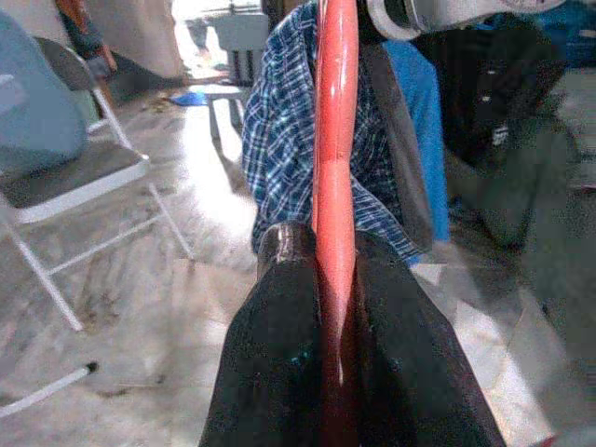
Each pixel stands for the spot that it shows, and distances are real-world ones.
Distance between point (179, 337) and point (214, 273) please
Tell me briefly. Close to 0.260 meters.
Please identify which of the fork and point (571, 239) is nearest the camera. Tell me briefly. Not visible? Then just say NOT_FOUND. NOT_FOUND
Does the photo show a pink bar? Yes.
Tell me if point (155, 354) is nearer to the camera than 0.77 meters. No.
